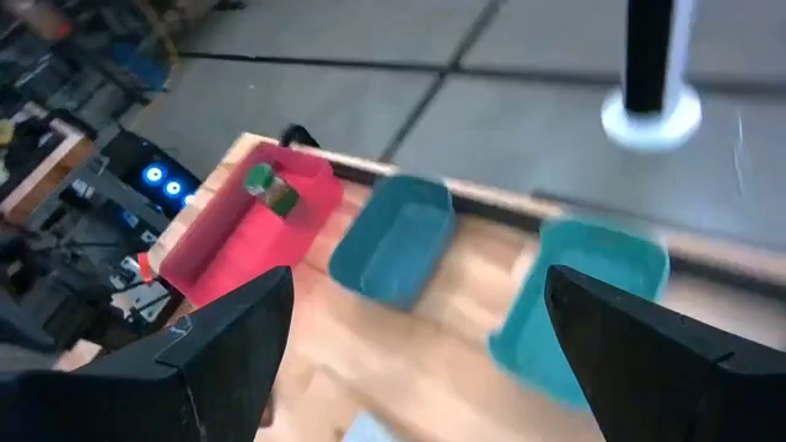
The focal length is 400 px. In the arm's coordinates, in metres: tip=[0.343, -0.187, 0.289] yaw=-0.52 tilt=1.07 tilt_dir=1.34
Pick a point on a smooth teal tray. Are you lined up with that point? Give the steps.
Smooth teal tray: at (620, 258)
Where the gripper would land if it went straight down: (573, 440)
Error right in the picture ≈ 0.079 m
Error up in the picture ≈ 0.140 m
Picture right, in the arm's axes = (cos(yaw), sin(yaw)) = (cos(-0.52), sin(-0.52)) = (0.868, -0.497)
Picture up, in the arm's axes = (-sin(yaw), cos(yaw)) = (0.497, 0.868)
Move = error right × picture right + error up × picture up = 0.079 × (0.868, -0.497) + 0.140 × (0.497, 0.868) = (0.138, 0.082) m
Target = tip + move = (0.343, -0.187) + (0.138, 0.082) = (0.481, -0.105) m
Distance to move = √(0.138² + 0.082²) = 0.161 m
Lined up (within 0.02 m)? 0.161 ≥ 0.02, so no
